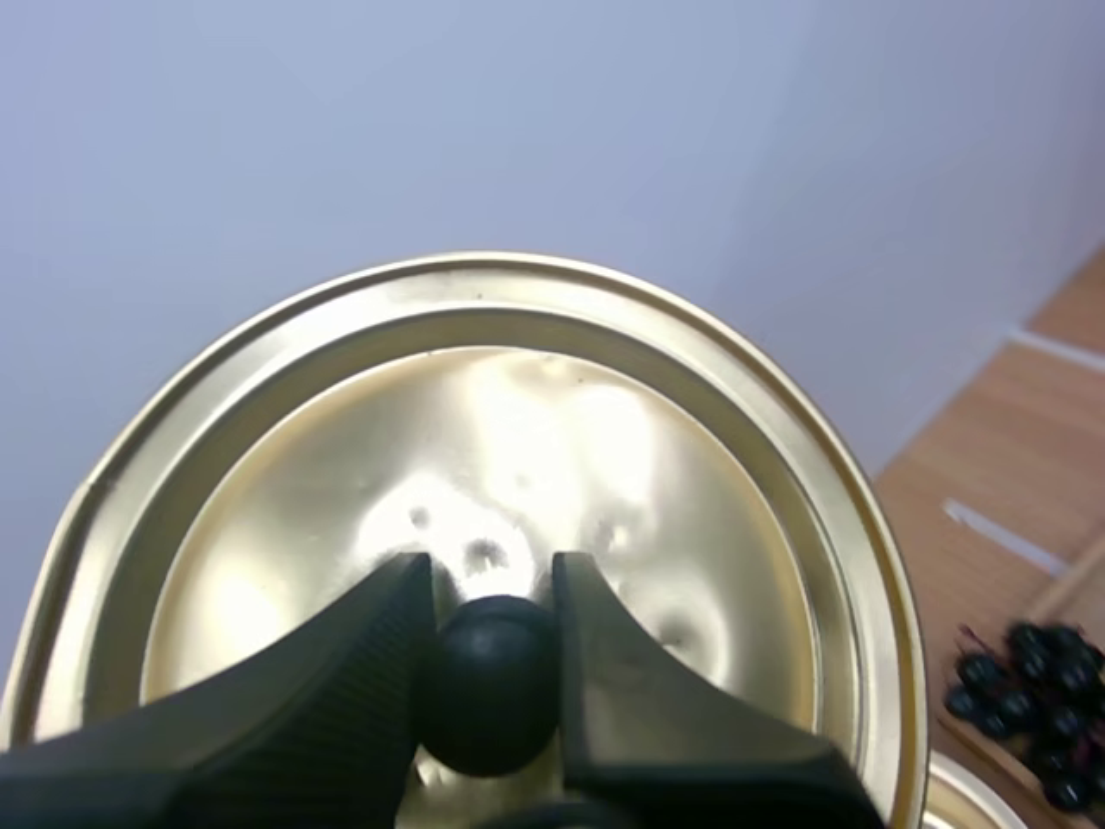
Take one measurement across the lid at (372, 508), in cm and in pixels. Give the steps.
True size ≈ 16.1 cm
Opposite edges: (86, 482), (898, 557)
Apparent size = √((898 - 86)² + (557 - 482)²) = 815 px
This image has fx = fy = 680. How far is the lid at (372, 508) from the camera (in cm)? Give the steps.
Depth = focal length × true size / apparent size = 680 × 16.1 / 815 = 13.4 cm
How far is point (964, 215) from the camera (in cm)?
44.6
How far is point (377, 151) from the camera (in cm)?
25.3
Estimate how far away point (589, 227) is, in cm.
31.1
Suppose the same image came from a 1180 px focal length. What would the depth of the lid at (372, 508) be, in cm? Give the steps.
Depth = focal length × true size / apparent size = 1180 × 16.1 / 815 = 23.3 cm
